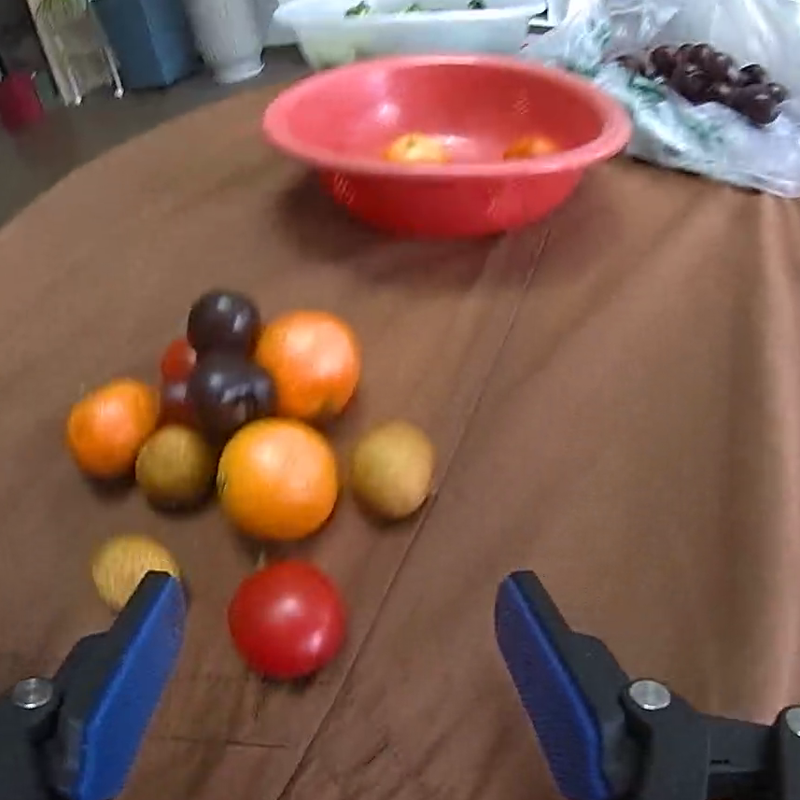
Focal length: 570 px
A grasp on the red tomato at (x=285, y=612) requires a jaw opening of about 3.0 centimetres.
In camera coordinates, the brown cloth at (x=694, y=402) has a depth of 18.7 centimetres.
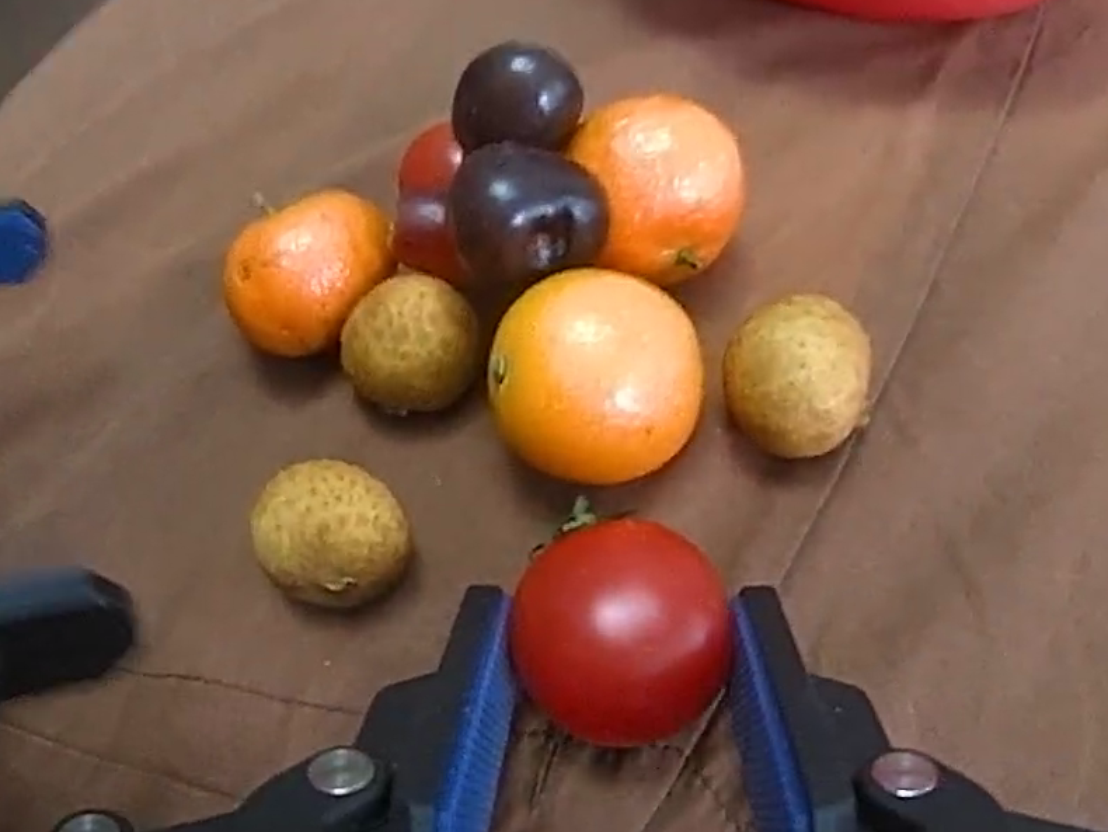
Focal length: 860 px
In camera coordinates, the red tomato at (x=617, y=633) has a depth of 10.5 centimetres.
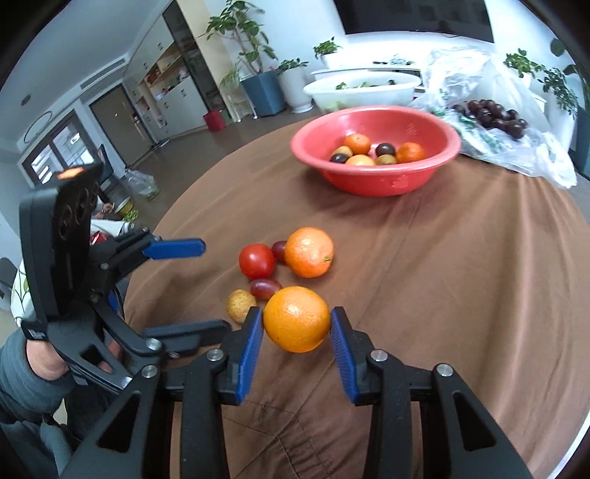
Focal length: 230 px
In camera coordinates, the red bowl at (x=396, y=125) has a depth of 25.7 centimetres.
